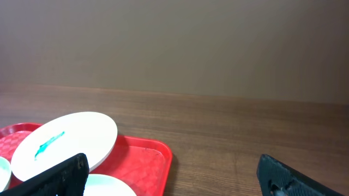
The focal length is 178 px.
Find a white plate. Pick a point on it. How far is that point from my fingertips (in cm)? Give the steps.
Where the fingertips would meet: pixel (172, 162), depth ≈ 9.5 cm
White plate: pixel (65, 142), depth ≈ 37.0 cm
Forward = object depth - fingertip depth = 37.0 - 9.5 = 27.5 cm
Right of the fingertips ≈ -22.7 cm
Down from the fingertips ≈ 6.1 cm
Straight-line distance = √(forward² + right² + down²) = √(27.5² + (-22.7)² + 6.1²) = 36.2 cm
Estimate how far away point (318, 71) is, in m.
0.52
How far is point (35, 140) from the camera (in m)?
0.35
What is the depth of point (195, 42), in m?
0.54
